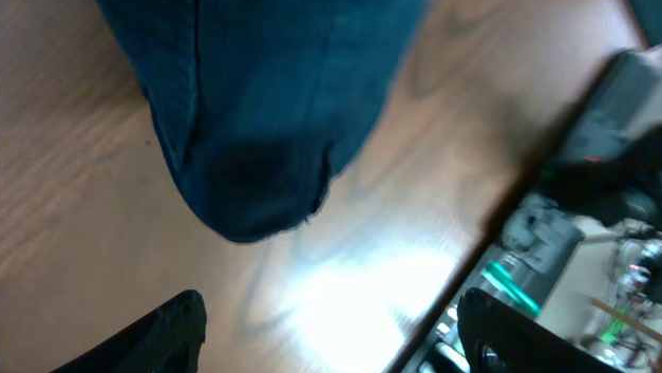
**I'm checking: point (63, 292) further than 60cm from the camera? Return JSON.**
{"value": false}

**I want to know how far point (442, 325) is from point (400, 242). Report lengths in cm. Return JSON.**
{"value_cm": 10.7}

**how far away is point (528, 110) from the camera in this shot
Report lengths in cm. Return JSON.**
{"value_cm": 42.7}

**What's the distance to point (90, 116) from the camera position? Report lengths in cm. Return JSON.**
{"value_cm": 35.0}

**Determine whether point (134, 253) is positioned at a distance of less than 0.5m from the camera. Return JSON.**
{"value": true}

